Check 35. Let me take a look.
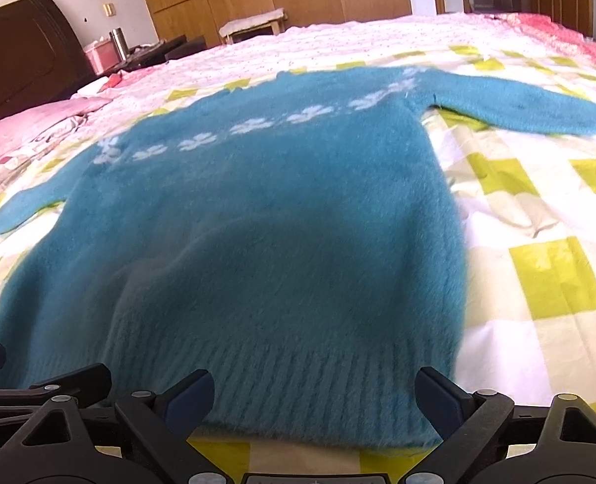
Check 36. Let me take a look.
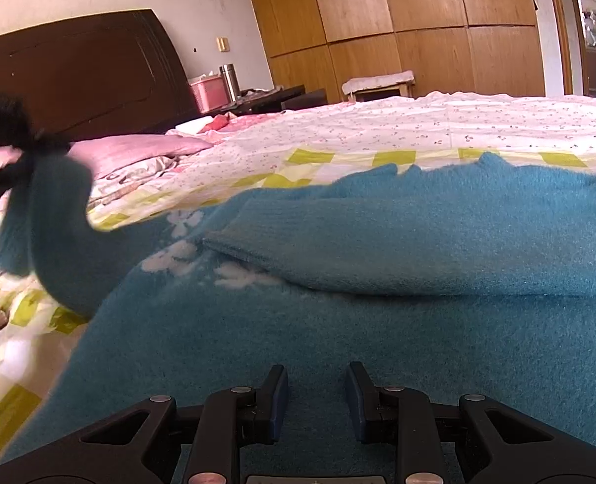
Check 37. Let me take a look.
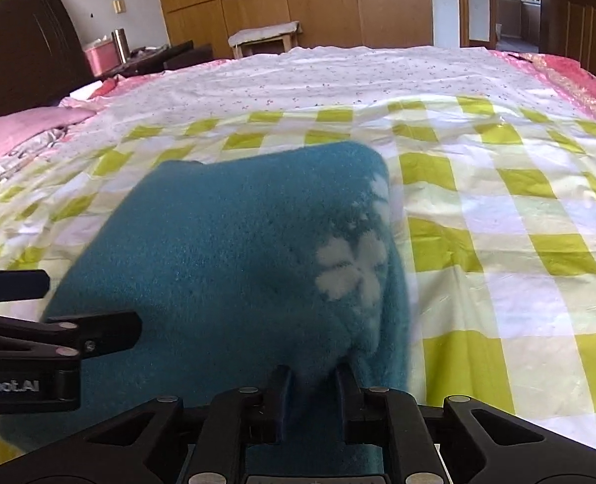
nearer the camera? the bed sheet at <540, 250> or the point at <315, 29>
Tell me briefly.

Looks like the bed sheet at <540, 250>.

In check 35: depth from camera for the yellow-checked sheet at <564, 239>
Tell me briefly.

Close to 19.8 centimeters.

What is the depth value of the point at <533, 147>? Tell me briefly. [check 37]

Roughly 36.1 centimeters.

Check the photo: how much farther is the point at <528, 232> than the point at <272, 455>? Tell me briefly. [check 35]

Looks like 5.8 centimeters.

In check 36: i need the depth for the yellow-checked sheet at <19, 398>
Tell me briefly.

It's roughly 20.3 centimeters from the lens.

